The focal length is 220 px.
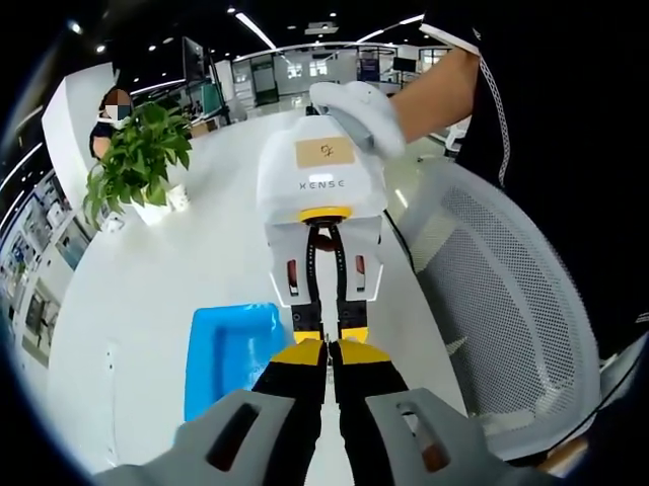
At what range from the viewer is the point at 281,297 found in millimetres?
154

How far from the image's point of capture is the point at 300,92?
4.560 metres

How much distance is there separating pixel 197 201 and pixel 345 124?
23.54 inches

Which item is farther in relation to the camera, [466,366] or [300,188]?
[466,366]

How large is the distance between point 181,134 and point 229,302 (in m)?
0.451

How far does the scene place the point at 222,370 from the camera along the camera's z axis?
0.739 feet

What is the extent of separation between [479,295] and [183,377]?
1.433 ft

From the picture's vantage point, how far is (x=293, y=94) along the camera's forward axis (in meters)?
4.581

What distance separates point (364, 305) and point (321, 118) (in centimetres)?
12.7

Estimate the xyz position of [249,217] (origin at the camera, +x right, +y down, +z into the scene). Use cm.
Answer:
(-17.5, -6.0, 45.3)

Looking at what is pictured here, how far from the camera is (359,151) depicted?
3.59 inches

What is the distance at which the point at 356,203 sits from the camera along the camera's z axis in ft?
0.302

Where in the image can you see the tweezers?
(325, 330)

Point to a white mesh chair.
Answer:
(507, 305)

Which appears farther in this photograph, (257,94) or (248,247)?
(257,94)

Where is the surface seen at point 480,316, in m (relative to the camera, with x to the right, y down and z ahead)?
(0.203, 0.097, 0.223)

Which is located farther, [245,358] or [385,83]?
[385,83]

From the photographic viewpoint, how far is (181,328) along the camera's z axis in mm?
269

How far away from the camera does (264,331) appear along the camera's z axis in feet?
0.871
